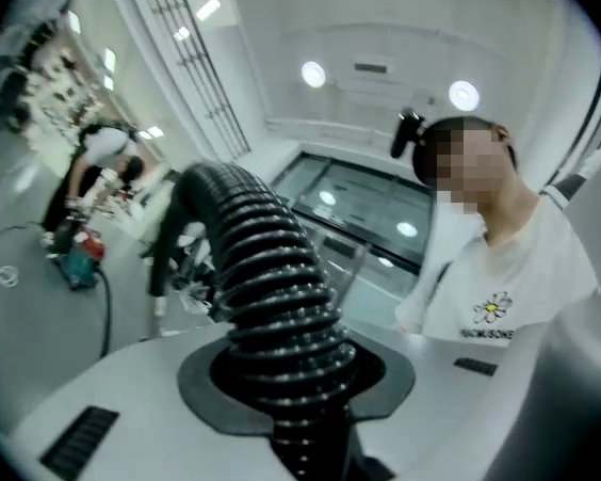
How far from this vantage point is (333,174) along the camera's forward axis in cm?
383.9

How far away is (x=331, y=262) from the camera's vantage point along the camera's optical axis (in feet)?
8.685

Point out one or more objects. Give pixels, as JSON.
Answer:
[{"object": "hose", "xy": [272, 299]}]

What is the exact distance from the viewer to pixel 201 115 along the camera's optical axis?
2.560 meters

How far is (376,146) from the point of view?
3298 mm

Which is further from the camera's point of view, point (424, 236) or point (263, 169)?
point (263, 169)

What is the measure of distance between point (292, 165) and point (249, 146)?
4.717 feet

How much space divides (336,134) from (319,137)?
0.519 m

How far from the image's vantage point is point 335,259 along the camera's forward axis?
2.664 metres

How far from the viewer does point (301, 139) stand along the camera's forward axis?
424.9 cm

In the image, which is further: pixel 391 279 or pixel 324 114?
pixel 324 114

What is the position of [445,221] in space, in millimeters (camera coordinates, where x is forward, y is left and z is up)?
(2241, -2508, 318)

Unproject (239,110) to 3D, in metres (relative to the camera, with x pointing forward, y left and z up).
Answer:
(3.389, 1.598, 3.423)

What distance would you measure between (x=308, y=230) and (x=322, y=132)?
2787 mm

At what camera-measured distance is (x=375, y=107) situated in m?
2.888

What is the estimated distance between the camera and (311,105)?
3.654 meters

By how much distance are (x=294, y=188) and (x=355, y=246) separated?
6.906ft

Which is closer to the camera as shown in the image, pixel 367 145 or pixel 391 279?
pixel 391 279
